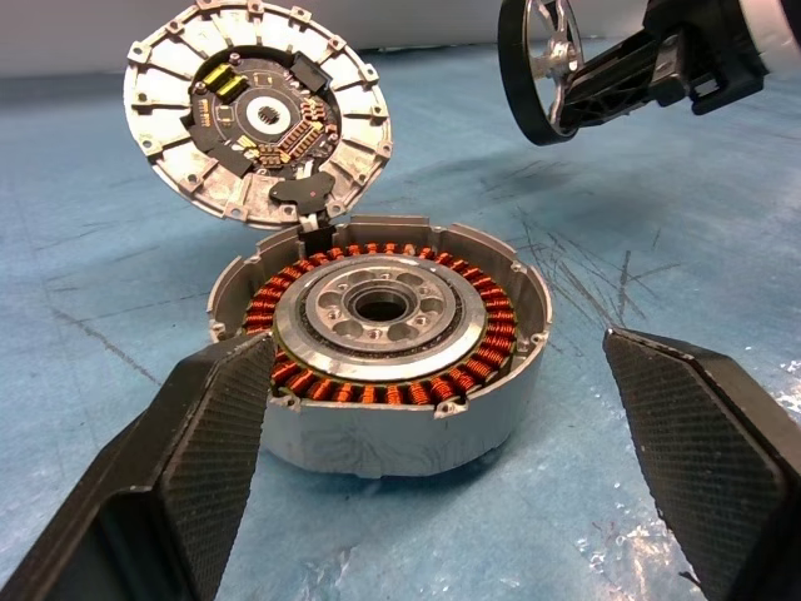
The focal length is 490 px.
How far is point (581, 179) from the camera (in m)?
0.297
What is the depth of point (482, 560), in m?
0.113
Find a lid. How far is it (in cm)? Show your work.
Position in the image: (259, 118)
Edge pixels: (127, 114), (387, 114)
Size in pixels = 387 - 127 = 260 px
Actual size ≈ 9.0 cm
Depth = focal length × actual size / size in pixels = 490 × 9.0 / 260 = 17.0 cm
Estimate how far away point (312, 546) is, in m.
0.114
